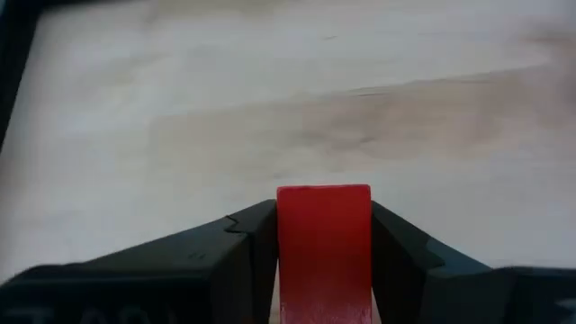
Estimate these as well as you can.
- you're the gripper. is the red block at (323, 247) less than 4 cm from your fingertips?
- Yes.
